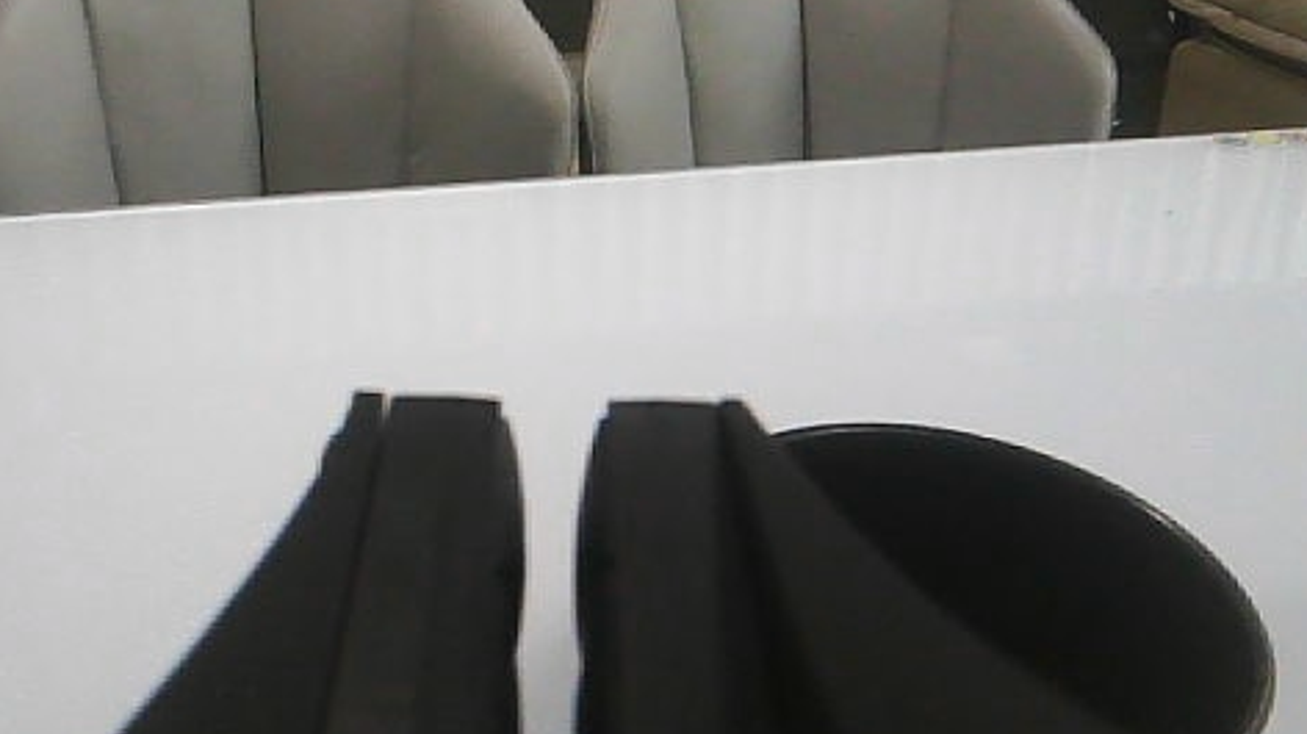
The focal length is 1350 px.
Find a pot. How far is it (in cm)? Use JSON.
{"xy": [1048, 591], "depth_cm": 43.8}
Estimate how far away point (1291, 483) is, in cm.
59.8
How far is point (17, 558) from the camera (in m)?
0.535
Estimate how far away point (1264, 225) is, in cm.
86.8
